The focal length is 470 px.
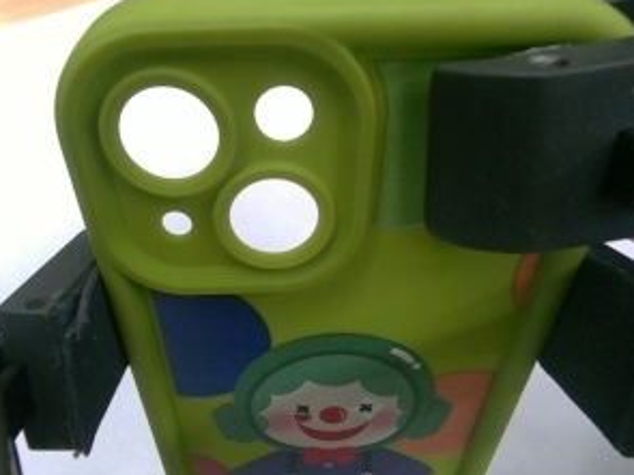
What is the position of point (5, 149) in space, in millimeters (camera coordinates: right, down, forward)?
(-171, -48, 239)

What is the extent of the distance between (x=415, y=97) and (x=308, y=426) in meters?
0.065

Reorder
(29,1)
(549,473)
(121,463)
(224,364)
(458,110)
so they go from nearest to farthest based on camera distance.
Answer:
(458,110) < (224,364) < (121,463) < (549,473) < (29,1)

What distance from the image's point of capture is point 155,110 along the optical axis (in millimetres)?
281

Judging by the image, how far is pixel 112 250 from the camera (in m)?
0.068

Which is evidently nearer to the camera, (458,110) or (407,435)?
(458,110)

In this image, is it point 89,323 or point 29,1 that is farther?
point 29,1

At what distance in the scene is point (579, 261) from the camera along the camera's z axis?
76mm

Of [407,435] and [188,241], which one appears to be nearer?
[188,241]

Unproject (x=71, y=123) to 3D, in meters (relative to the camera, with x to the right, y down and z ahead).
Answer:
(-0.032, -0.015, 0.058)

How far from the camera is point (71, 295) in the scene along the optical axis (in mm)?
66

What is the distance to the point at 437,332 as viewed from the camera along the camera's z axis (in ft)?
0.264

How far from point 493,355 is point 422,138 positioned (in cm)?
4.7

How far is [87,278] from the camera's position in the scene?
7.0 cm

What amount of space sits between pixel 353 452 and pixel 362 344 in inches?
1.20

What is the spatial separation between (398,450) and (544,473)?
0.146 meters

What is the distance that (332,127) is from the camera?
0.200 feet

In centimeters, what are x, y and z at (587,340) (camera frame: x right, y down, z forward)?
(4.3, 1.7, 7.9)

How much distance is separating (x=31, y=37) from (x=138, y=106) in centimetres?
9.8

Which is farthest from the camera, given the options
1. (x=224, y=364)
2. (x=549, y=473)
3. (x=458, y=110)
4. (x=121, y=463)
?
(x=549, y=473)

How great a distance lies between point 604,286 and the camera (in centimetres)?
7.5

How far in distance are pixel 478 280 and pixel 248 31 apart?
1.96 inches

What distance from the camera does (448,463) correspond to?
10.3 centimetres
